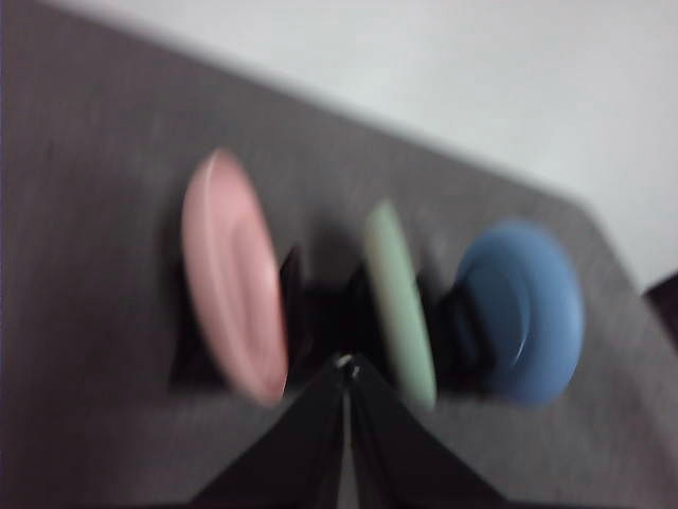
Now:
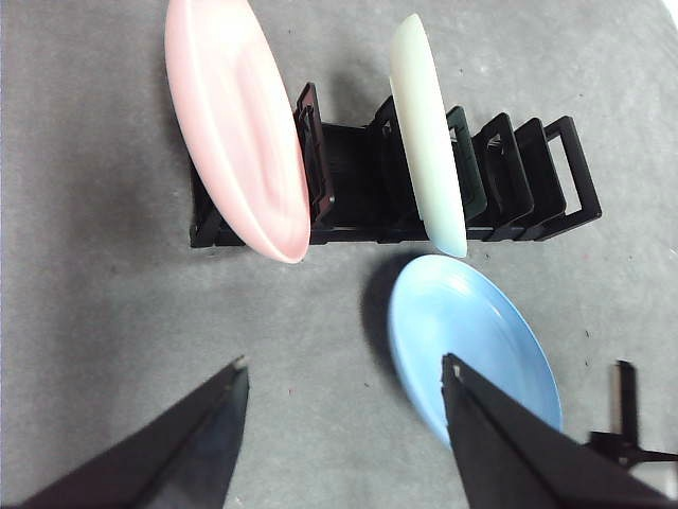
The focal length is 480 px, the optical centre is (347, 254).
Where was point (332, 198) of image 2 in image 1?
[309, 345]
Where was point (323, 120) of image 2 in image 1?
[305, 278]
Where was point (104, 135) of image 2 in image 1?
[105, 283]
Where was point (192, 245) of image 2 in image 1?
[170, 389]
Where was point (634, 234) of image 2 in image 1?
[592, 400]
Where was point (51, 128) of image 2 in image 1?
[59, 275]
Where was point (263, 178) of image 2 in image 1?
[247, 325]
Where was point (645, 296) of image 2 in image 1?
[612, 463]
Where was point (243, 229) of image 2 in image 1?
[229, 364]
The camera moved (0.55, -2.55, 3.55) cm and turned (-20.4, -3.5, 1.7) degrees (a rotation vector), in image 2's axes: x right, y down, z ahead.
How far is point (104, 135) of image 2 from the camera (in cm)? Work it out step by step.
Same point in image 1: (105, 283)
Lens distortion: small
With the camera's turn undone = (105, 283) rotated by (20.4, 3.5, -1.7) degrees = (131, 116)
Parallax in x = 131 - 104 = 27 px
Pixels from centre = 131 - 347 = -216 px
Depth = (focal length * move right - pixels from centre * move ahead) / parallax = (480 * 0.55 - (-216) * 3.55) / 27 = (264 - (-766.8)) / 27 = 1030.8 / 27 = 38.2 cm
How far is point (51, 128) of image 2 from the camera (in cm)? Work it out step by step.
Same point in image 1: (59, 275)
Lens distortion: small
With the camera's turn undone = (59, 275) rotated by (20.4, 3.5, -1.7) degrees = (84, 110)
Parallax in x = 84 - 51 = 33 px
Pixels from centre = 84 - 347 = -263 px
Depth = (focal length * move right - pixels from centre * move ahead) / parallax = (480 * 0.55 - (-263) * 3.55) / 33 = (264 - (-933.65)) / 33 = 1197.65 / 33 = 36.3 cm
